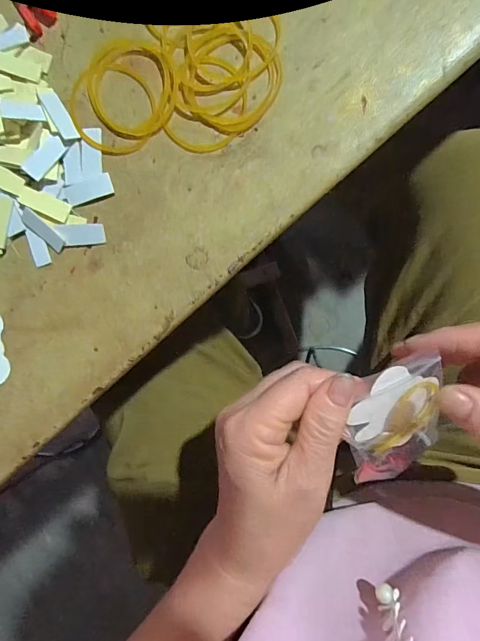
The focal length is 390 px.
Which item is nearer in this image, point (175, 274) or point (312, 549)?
point (175, 274)

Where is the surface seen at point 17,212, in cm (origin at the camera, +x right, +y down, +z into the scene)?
(-12.7, -6.1, 22.3)

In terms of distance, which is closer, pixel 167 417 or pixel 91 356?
pixel 91 356

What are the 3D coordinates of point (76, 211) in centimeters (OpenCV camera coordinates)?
(-9.2, -6.2, 22.1)

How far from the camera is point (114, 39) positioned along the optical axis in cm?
21.5

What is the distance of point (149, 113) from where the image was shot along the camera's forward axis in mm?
215

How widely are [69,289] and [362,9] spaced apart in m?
0.213

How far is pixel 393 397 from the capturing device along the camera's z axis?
0.213 m

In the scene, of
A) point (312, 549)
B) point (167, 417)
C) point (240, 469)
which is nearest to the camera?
point (240, 469)

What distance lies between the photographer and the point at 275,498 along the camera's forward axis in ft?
0.640

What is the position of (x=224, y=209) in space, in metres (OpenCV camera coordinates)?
(-0.009, -0.059, 0.212)

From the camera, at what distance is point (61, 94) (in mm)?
219

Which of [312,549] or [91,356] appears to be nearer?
[91,356]

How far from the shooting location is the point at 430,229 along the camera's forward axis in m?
0.339

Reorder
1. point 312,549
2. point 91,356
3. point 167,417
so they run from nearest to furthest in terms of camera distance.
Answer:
point 91,356 < point 312,549 < point 167,417

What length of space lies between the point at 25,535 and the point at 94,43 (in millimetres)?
1235

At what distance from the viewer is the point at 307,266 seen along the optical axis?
951 mm

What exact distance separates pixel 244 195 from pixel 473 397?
15.1 centimetres

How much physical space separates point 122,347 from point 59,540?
45.02 inches

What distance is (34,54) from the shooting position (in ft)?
0.718

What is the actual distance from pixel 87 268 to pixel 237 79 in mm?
131

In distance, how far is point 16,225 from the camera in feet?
0.740

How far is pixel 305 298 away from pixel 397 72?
771 mm
